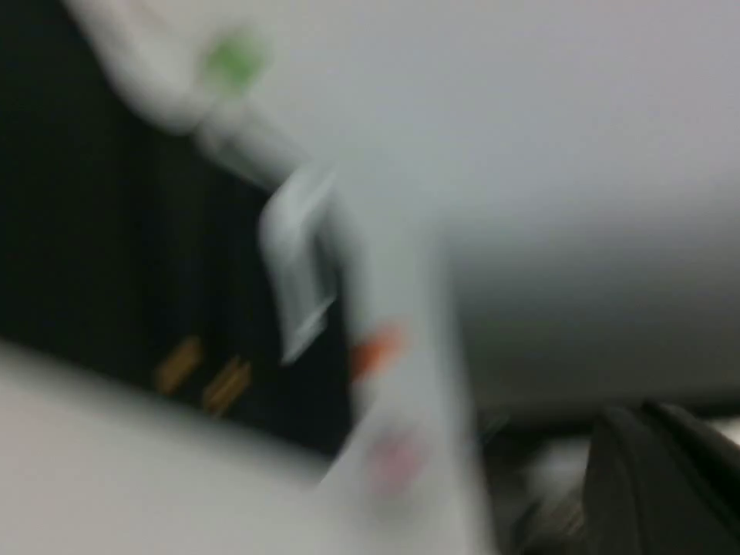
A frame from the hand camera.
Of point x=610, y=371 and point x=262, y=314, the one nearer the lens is point x=262, y=314.
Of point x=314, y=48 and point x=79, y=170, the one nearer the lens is point x=79, y=170.
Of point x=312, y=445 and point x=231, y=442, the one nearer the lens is point x=231, y=442.
